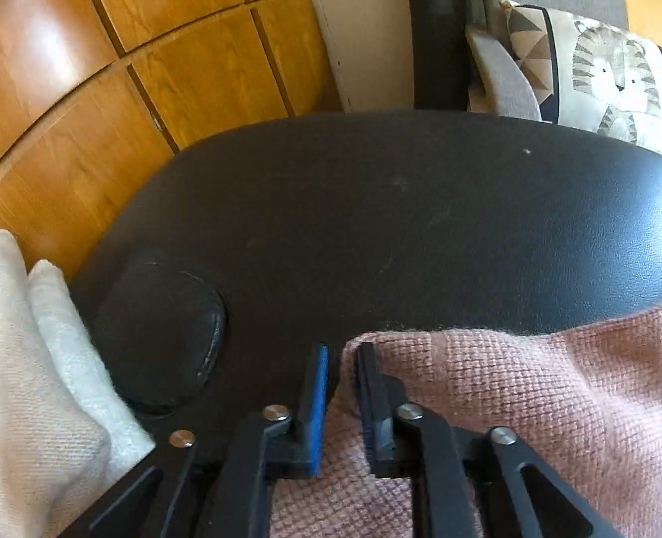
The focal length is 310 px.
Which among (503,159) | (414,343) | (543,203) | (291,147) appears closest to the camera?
(414,343)

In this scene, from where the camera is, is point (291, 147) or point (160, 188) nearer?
point (291, 147)

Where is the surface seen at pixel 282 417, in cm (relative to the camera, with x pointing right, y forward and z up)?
(-1.3, 7.4, -4.0)

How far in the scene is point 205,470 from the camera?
60 millimetres

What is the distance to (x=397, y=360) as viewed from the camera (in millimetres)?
115

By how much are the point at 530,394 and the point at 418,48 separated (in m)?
0.857

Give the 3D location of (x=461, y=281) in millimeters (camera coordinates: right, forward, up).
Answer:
(67, 148, -6)

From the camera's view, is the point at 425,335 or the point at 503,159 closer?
the point at 425,335

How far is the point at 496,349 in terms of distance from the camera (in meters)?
0.105

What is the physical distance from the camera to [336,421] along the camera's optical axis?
10.8cm

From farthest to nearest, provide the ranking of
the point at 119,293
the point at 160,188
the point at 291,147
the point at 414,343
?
the point at 160,188, the point at 291,147, the point at 119,293, the point at 414,343

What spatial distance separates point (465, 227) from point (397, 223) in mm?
42

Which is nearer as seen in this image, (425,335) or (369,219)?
(425,335)

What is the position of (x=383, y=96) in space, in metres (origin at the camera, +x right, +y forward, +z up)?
(0.188, 0.985, 0.634)

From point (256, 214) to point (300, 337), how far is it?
0.361 ft

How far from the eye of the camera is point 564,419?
0.076 metres

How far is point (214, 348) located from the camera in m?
0.163

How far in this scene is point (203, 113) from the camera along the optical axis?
1.605ft

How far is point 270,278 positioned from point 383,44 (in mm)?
1013

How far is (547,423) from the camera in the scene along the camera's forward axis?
0.258 ft

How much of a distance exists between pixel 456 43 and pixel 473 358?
79.1cm

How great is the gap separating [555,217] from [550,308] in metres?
0.066

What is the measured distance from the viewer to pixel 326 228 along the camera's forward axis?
0.637ft
